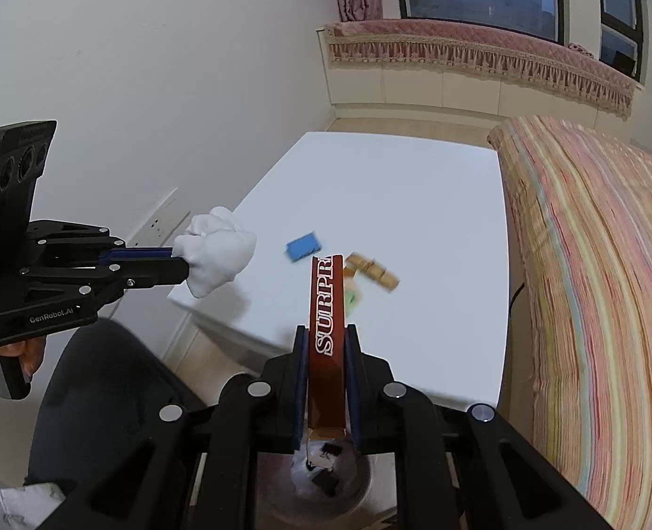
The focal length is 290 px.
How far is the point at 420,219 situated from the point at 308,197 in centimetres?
14.6

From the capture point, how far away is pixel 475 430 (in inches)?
2.29

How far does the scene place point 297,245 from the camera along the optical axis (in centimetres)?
29.7

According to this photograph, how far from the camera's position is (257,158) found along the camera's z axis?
1034mm

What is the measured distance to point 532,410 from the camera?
0.30m

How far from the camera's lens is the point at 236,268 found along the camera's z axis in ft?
0.55

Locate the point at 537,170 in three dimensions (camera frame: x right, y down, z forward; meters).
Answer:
(0.485, -0.216, 0.505)

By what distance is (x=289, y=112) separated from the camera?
46.69 inches

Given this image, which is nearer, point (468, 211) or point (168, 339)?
point (468, 211)

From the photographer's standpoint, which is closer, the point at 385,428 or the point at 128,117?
the point at 385,428

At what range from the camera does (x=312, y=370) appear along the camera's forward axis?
10.8cm

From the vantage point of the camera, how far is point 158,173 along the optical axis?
627 millimetres

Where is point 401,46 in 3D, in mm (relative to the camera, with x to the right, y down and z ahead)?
(401, -1153, 1171)

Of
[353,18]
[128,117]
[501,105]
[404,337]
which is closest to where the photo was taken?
[404,337]

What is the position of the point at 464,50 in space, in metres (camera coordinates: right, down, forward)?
(0.720, -1.105, 1.059)

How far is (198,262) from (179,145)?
2.246ft

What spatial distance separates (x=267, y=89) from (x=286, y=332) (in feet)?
3.52

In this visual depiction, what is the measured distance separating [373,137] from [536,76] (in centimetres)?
140.7

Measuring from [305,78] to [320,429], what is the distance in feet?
5.02

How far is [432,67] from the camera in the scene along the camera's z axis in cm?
121.2

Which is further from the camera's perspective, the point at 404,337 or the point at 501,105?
the point at 501,105

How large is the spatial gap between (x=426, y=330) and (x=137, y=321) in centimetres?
70.8

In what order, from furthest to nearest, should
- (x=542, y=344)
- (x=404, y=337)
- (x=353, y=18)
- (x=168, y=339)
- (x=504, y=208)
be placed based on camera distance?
(x=353, y=18), (x=168, y=339), (x=542, y=344), (x=504, y=208), (x=404, y=337)
